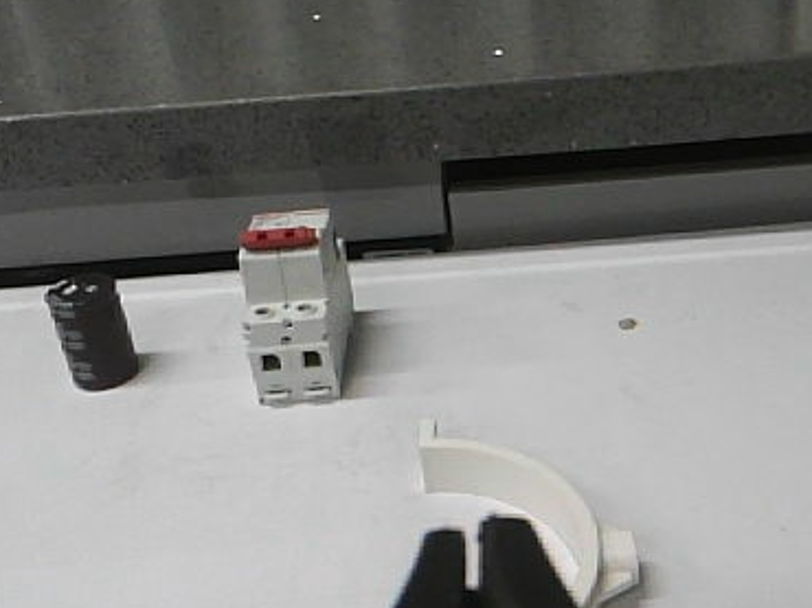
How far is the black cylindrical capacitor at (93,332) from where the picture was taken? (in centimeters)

48.2 cm

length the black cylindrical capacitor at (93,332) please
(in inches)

2.1 in

